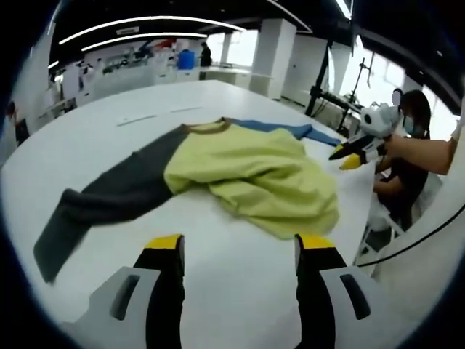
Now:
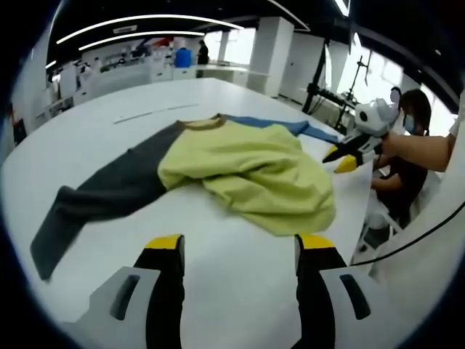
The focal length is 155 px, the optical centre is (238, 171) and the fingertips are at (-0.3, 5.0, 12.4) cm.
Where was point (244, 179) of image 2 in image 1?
[250, 184]
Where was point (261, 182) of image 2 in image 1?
[266, 187]
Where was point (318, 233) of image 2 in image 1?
[321, 236]
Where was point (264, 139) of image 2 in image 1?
[268, 144]
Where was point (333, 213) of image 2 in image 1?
[336, 216]
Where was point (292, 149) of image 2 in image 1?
[296, 154]
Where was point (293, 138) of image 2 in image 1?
[297, 142]
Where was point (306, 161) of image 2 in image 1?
[310, 165]
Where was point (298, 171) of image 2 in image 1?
[302, 176]
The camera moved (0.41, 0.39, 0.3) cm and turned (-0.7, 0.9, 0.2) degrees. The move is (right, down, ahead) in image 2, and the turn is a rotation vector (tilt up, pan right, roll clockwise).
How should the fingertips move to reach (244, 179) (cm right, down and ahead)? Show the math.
In image 1: (250, 184)
Lens distortion: small
Corrected for the turn = (250, 184) rotated by (0.7, -0.9, -0.2) degrees = (248, 182)
Disparity in x = 248 - 244 = 4 px, too small to triangulate
Depth by eye ≈ 19.6 cm
Right of the camera = (x - centre x) * depth / focal length = (244 - 238) * 19.6 / 155 = 0.8 cm
Down from the camera = (y - centre y) * depth / focal length = (179 - 171) * 19.6 / 155 = 1.0 cm
Offset = (right, down, depth) - fingertips = (0.8, 1.0, 19.6) - (-0.3, 5.0, 12.4) = (1.1, -4.0, 7.2) cm
Between the fingers? no
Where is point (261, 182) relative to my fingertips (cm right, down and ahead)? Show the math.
In image 1: (266, 187)
Lens distortion: small
Corrected for the turn = (266, 187) rotated by (0.7, -0.9, -0.2) degrees = (264, 185)
Disparity in x = 264 - 261 = 3 px, too small to triangulate
Depth by eye ≈ 20.0 cm
Right of the camera = (x - centre x) * depth / focal length = (261 - 238) * 20.0 / 155 = 3.0 cm
Down from the camera = (y - centre y) * depth / focal length = (182 - 171) * 20.0 / 155 = 1.4 cm
Offset = (right, down, depth) - fingertips = (3.0, 1.4, 20.0) - (-0.3, 5.0, 12.4) = (3.3, -3.6, 7.6) cm
Between the fingers? no
